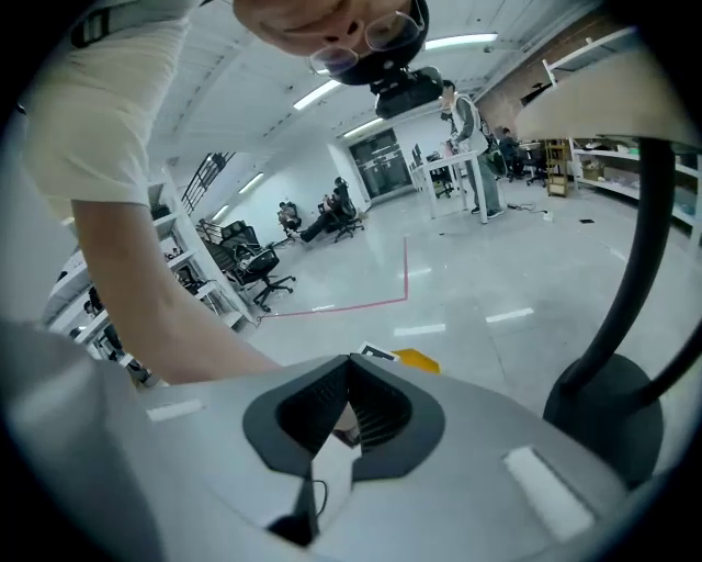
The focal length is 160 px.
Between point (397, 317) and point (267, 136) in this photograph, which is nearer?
point (397, 317)

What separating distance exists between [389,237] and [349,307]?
1.397 metres

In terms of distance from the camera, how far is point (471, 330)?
660mm

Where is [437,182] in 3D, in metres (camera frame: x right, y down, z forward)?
(2.017, -2.202, 3.412)

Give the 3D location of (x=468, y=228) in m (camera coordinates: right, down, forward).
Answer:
(1.240, -0.495, 1.526)

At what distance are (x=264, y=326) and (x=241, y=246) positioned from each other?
1.138m

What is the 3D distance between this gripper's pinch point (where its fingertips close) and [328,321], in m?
1.146

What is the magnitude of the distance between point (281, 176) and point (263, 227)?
5.978 ft

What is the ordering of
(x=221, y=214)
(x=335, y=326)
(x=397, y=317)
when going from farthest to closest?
(x=221, y=214) > (x=335, y=326) > (x=397, y=317)

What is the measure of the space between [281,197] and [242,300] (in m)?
3.737

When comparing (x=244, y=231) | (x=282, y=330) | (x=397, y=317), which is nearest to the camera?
(x=397, y=317)

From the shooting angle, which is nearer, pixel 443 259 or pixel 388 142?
pixel 443 259

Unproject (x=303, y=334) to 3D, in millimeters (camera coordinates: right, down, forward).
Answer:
(-366, 441, 1185)

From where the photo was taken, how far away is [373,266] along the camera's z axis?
1.702m

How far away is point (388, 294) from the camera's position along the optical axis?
118.4 cm

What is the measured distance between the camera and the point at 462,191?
1937 mm

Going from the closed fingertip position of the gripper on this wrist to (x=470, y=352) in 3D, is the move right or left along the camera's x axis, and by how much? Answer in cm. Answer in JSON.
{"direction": "right", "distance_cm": 50.5}

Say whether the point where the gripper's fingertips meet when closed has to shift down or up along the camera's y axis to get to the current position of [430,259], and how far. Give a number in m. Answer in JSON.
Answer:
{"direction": "up", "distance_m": 0.188}

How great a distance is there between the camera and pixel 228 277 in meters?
2.184

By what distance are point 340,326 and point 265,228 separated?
17.533 ft

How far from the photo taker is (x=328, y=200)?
309.3 cm

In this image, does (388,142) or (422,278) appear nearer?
(422,278)

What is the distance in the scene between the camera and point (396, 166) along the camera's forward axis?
492.3 cm

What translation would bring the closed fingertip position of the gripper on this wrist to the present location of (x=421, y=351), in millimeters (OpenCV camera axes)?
(328, 300, 591)

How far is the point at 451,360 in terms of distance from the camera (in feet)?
1.954

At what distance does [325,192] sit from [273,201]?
1745mm

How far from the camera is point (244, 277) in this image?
1.783 m
